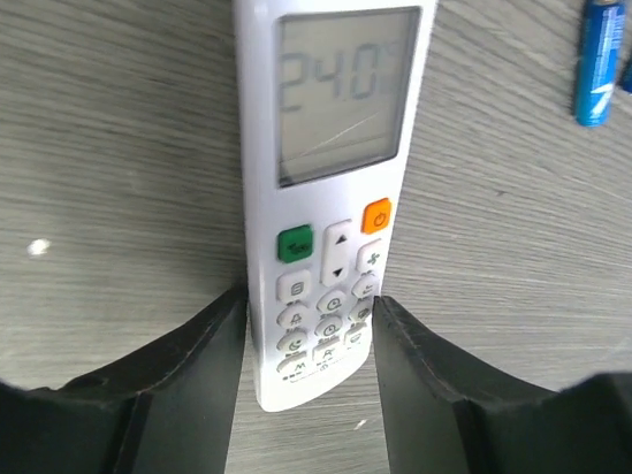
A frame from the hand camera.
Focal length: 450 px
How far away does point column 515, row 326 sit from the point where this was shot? approximately 248 mm
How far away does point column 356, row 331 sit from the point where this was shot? approximately 153 mm
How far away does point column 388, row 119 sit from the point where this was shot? approximately 108 mm
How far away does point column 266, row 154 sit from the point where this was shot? approximately 96 mm
